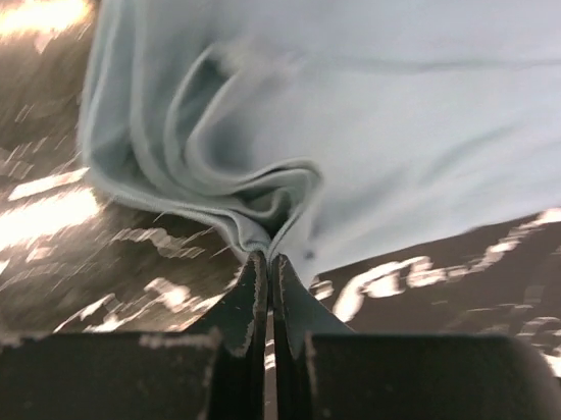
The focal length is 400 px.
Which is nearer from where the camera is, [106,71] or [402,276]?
[106,71]

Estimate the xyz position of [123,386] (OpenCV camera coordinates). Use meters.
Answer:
(-0.012, 0.014, 0.031)

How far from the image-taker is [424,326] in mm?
270

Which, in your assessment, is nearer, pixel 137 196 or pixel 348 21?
pixel 137 196

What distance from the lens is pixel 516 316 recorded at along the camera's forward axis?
0.987 feet

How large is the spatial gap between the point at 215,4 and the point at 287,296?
0.514 ft

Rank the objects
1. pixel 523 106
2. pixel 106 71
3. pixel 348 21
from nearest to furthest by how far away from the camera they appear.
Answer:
pixel 106 71
pixel 348 21
pixel 523 106

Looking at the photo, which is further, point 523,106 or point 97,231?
point 523,106

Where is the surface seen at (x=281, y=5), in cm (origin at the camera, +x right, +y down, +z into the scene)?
(0.0, -10.5, 20.5)

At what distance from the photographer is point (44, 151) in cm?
17.8

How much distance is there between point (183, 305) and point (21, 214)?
0.09 meters

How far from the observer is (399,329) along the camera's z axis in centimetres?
26.3

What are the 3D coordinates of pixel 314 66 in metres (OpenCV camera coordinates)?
(0.019, -0.078, 0.219)

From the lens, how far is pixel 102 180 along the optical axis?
0.615 ft

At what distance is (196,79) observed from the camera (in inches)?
7.69

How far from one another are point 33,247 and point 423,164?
0.716 feet

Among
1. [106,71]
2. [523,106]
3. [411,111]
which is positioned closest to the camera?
[106,71]

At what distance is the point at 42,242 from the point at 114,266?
3.4 cm

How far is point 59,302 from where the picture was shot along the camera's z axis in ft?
0.62

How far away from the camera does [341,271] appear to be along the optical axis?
24.1cm

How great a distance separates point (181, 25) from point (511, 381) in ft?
0.65

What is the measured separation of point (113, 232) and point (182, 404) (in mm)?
179

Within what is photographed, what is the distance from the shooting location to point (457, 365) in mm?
33
